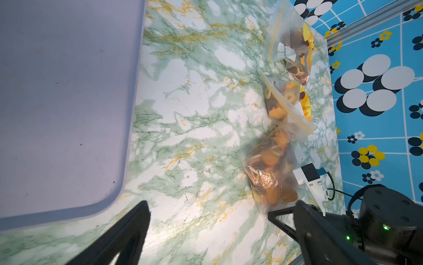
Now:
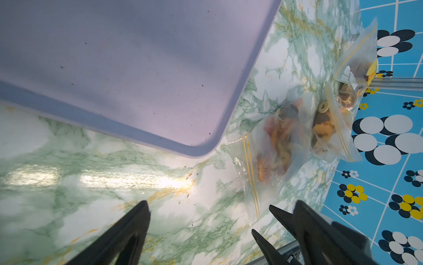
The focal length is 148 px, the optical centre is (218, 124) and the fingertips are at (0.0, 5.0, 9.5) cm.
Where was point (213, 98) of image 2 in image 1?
[102, 148]
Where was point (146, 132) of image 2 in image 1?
[23, 216]
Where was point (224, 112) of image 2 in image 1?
[122, 155]
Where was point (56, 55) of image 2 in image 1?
out of view
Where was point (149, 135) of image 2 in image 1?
[28, 217]
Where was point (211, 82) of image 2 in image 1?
[92, 136]
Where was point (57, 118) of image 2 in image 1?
out of view
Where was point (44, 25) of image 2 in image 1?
out of view
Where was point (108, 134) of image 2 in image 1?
out of view
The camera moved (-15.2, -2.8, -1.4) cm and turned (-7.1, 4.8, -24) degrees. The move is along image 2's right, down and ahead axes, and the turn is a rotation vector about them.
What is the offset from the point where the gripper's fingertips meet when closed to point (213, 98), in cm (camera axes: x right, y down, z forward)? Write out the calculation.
In image 1: (102, 148)
Lens distortion: small
Without the rotation = (102, 148) rotated by (7.1, -4.8, 24) degrees = (84, 75)
Shift in x = 84 - 213 = -129 px
Pixels from centre = 84 - 218 = -134 px
Depth = (focal length · move right - pixels from centre · move ahead) / shift = (148 · (-15.2) - (-134) · (-1.4)) / (-129) = (-2249.6 - 187.6) / (-129) = -2437.2 / (-129) = 18.9 cm
Right of the camera = (x - centre x) · depth / focal length = (213 - 218) · 18.9 / 148 = -0.6 cm
Down from the camera = (y - centre y) · depth / focal length = (98 - 124) · 18.9 / 148 = -3.3 cm
From the fingertips = (right, down, depth) - fingertips = (-0.6, -3.3, 18.9) - (0.0, 5.0, 9.5) = (-0.6, -8.3, 9.4) cm
Would the fingertips close on that exact spot? no
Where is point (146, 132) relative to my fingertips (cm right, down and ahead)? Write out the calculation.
In image 1: (23, 216)
Lens distortion: small
Without the rotation = (23, 216) rotated by (7.1, -4.8, 24) degrees = (-27, 108)
Shift in x = -27 - 146 = -173 px
Pixels from centre = -27 - 218 = -245 px
Depth = (focal length · move right - pixels from centre · move ahead) / shift = (148 · (-15.2) - (-245) · (-1.4)) / (-173) = (-2249.6 - 343) / (-173) = -2592.6 / (-173) = 15.0 cm
Right of the camera = (x - centre x) · depth / focal length = (146 - 218) · 15.0 / 148 = -7.3 cm
Down from the camera = (y - centre y) · depth / focal length = (132 - 124) · 15.0 / 148 = 0.8 cm
From the fingertips = (right, down, depth) - fingertips = (-7.3, 0.8, 15.0) - (0.0, 5.0, 9.5) = (-7.3, -4.2, 5.5) cm
Would the fingertips close on that exact spot? no
